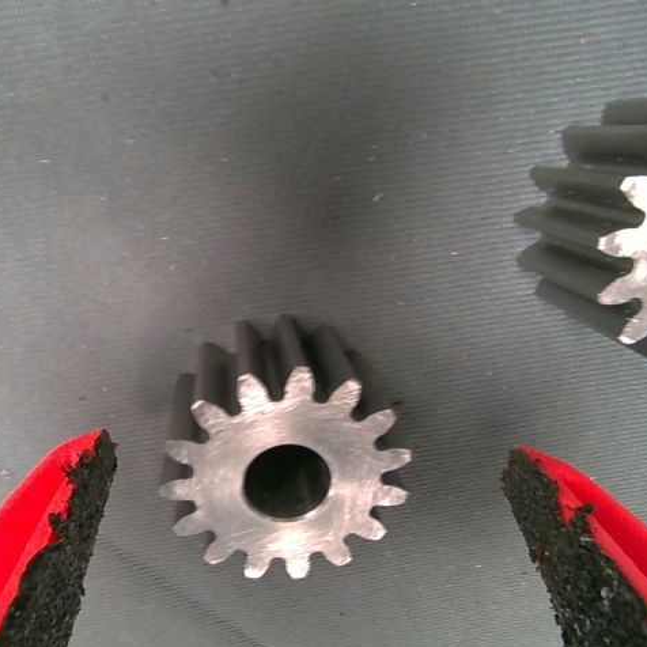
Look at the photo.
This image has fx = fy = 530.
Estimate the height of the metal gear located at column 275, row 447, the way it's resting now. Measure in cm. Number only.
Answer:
2.5
